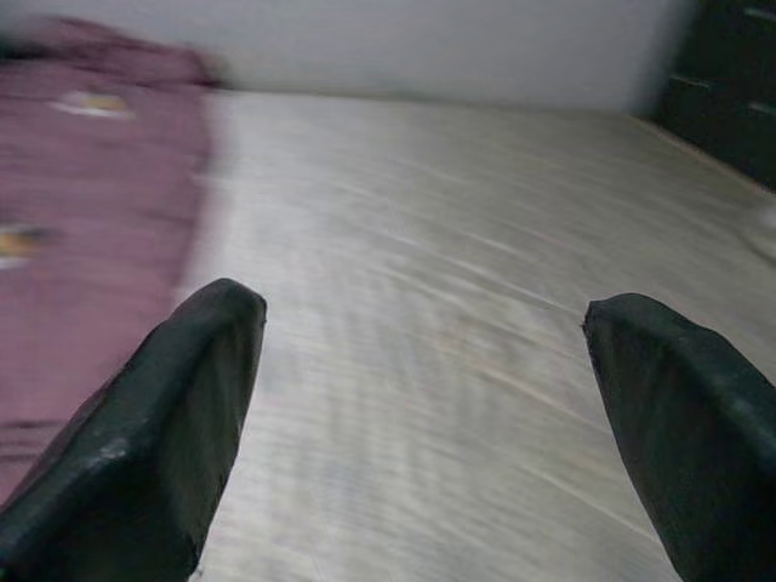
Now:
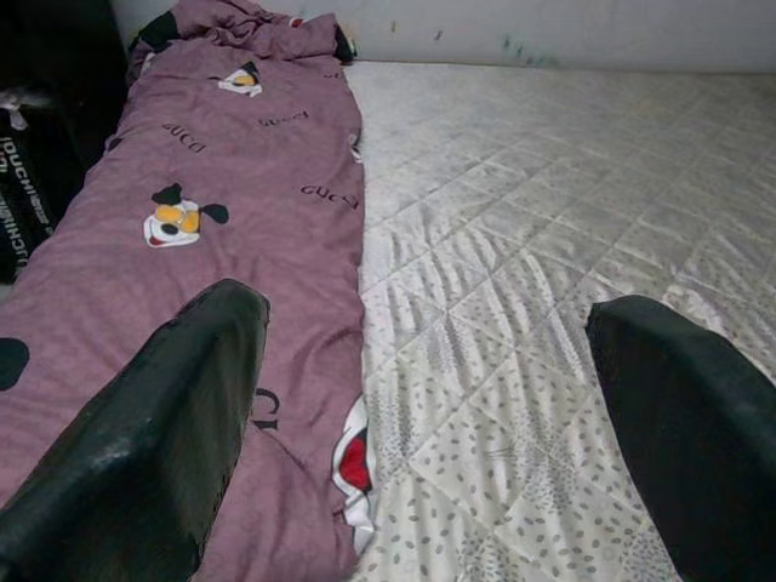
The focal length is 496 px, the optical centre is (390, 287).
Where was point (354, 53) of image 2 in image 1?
[216, 80]
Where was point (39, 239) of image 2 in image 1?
out of view
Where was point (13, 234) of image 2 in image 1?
out of view
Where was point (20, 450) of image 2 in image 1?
out of view
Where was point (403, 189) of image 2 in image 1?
[242, 211]
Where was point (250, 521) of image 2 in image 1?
out of view
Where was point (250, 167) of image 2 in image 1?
[72, 190]
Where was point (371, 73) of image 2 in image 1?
[234, 100]
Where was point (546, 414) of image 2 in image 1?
[346, 425]
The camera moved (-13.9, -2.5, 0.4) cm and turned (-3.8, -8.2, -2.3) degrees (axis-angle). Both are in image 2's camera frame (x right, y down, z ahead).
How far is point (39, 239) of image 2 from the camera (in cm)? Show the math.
Same point in image 1: out of view, so can't triangulate
Estimated depth ≈ 112.2 cm
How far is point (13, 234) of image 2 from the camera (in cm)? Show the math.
Same point in image 1: out of view, so can't triangulate
Estimated depth ≈ 109.3 cm
